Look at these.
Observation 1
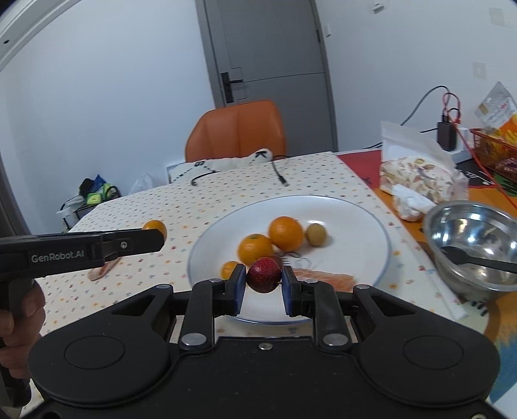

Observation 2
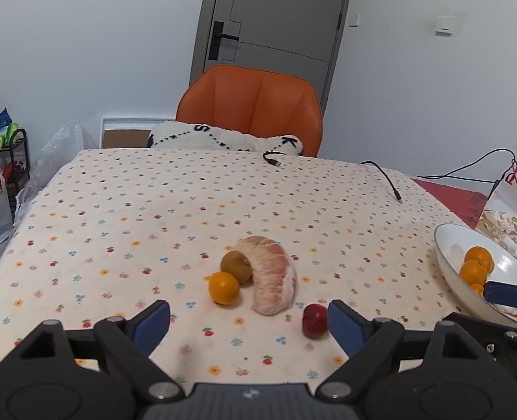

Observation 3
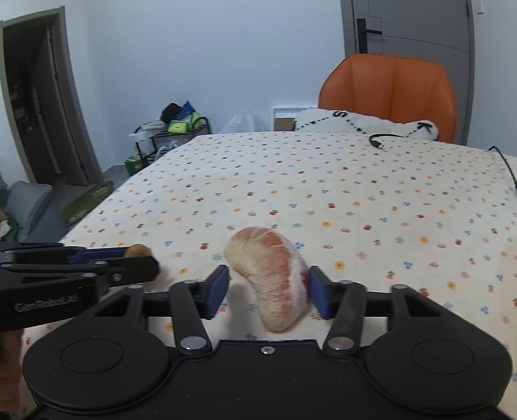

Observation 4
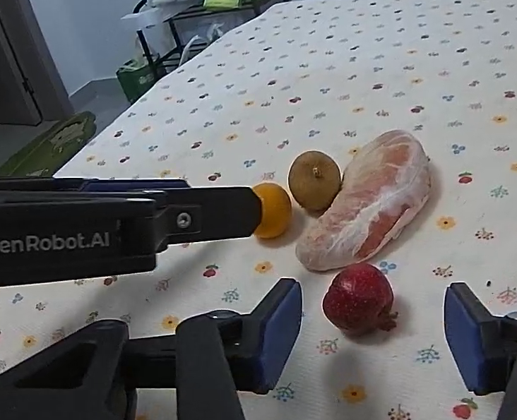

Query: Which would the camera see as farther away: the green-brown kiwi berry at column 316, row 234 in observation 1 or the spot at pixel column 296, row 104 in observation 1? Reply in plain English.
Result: the spot at pixel column 296, row 104 in observation 1
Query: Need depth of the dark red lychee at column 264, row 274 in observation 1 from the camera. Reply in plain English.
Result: Somewhere near 12.5 cm.
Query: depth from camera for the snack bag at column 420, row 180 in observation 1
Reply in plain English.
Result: 29.8 cm, roughly.
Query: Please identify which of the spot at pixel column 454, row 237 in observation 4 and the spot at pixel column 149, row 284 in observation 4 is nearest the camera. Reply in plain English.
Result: It looks like the spot at pixel column 454, row 237 in observation 4 is nearer.
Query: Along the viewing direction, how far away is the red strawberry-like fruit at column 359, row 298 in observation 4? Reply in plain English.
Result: Somewhere near 17.8 cm.
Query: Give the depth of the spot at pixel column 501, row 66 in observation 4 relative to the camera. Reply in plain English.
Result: It's 31.2 cm away.
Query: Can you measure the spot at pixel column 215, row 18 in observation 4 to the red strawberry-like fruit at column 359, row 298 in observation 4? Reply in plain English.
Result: Roughly 185.6 cm in a straight line.
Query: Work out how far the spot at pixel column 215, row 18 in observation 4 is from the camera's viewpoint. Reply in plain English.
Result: 187.1 cm or so.
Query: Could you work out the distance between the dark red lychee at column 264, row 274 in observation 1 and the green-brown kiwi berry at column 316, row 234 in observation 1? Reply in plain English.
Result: ~15.6 cm
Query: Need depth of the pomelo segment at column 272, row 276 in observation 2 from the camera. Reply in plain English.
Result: Its depth is about 23.8 cm.
